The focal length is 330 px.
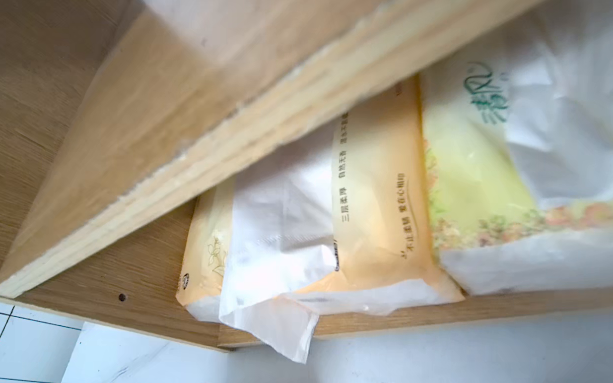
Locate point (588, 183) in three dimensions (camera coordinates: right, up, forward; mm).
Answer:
(84, 2, 103)

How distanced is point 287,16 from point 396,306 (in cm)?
14.3

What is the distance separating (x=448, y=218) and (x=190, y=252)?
18.7 centimetres

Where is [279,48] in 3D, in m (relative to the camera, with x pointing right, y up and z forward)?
(-0.005, 0.025, 0.064)

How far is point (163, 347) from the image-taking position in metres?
0.36

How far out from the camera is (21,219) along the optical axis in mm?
194

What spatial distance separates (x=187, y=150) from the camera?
0.07 m

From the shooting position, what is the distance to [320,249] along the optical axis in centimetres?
15.8

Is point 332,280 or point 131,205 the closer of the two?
point 131,205

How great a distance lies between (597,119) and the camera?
0.353ft

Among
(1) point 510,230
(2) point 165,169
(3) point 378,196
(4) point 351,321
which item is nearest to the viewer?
(2) point 165,169

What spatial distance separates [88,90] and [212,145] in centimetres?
23.6

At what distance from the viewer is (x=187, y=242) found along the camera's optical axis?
26.6 cm

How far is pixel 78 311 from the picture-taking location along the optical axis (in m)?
0.20

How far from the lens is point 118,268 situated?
0.23 metres

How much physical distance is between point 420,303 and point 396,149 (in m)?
0.07

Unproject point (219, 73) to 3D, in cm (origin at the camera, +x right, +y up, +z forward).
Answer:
(-2.1, 2.5, 7.9)

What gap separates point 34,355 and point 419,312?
2.059ft

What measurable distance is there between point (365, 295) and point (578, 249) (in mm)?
84

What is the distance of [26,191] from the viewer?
202mm

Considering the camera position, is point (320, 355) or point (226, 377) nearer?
point (320, 355)

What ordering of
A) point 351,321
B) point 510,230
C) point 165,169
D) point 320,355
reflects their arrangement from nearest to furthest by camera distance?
1. point 165,169
2. point 510,230
3. point 351,321
4. point 320,355

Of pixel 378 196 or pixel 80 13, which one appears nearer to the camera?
pixel 378 196
